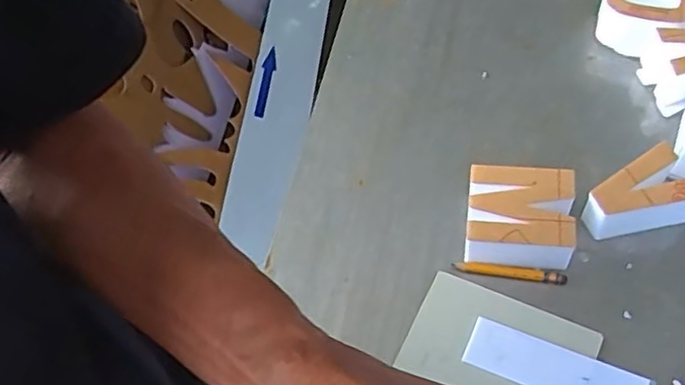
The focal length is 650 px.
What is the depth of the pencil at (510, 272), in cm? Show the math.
Edges: (454, 266), (567, 279)
Real span parallel to the image plane ≈ 9.2 cm
Apparent span = √((567 − 454)² + (279 − 266)²) = 114 px
Distance = focal length × real span ÷ apparent span = 650 × 9.2 ÷ 114 = 52.5 cm
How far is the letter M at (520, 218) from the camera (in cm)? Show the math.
Edges: (466, 226), (576, 226)
Real span parallel to the image plane ≈ 9.0 cm
Apparent span = 576 − 466 = 110 px
Distance = focal length × real span ÷ apparent span = 650 × 9.0 ÷ 110 = 53.2 cm
